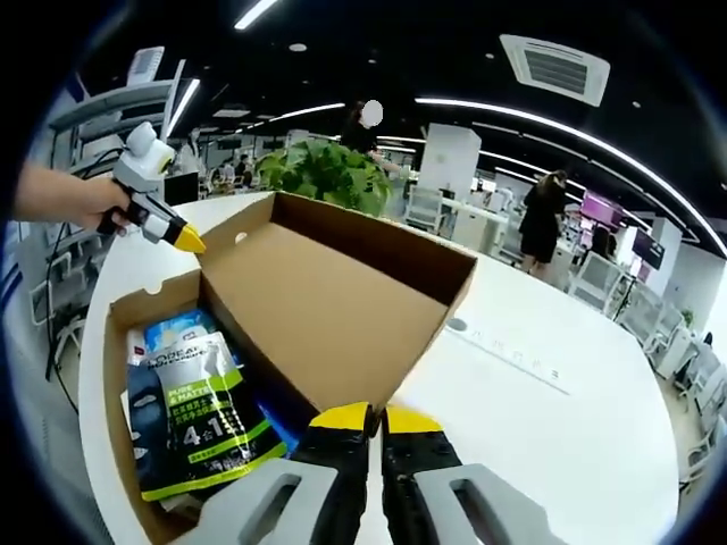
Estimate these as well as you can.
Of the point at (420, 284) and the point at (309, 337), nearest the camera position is the point at (309, 337).
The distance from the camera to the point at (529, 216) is 209.0 cm.
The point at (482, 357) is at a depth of 34.5 cm.
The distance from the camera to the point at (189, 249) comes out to 23.6 cm.
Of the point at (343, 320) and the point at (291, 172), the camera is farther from the point at (291, 172).
